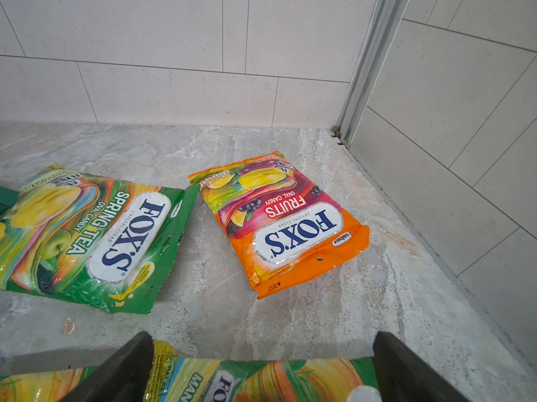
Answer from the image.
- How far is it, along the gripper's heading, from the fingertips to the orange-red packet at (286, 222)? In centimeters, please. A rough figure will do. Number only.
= 12
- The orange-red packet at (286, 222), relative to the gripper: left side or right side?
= right
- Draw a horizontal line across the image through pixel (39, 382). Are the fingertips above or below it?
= above
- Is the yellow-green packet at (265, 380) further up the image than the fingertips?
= no
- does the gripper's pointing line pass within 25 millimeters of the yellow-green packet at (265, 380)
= no
